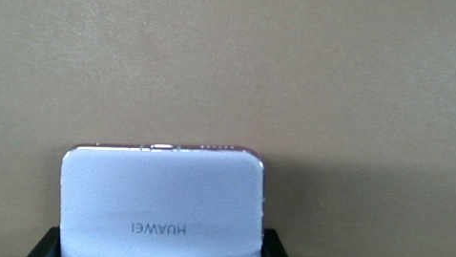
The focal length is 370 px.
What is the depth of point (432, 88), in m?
0.15
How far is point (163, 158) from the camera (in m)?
0.13
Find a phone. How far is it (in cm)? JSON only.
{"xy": [161, 220], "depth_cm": 13.0}
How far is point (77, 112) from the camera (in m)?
0.15
